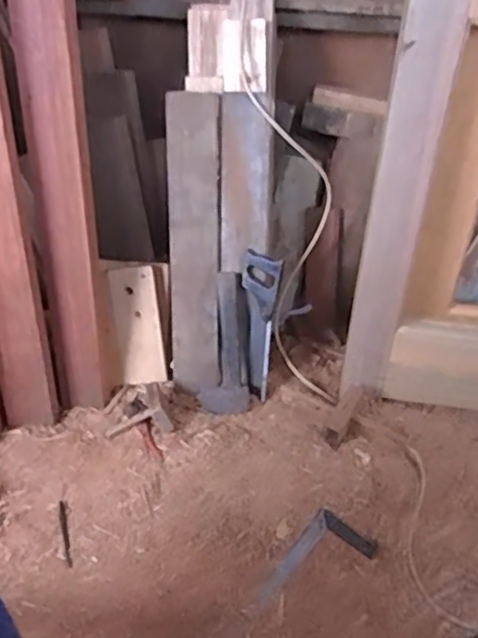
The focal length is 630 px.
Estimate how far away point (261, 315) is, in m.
1.422
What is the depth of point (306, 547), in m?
1.202
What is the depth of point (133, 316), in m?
1.481
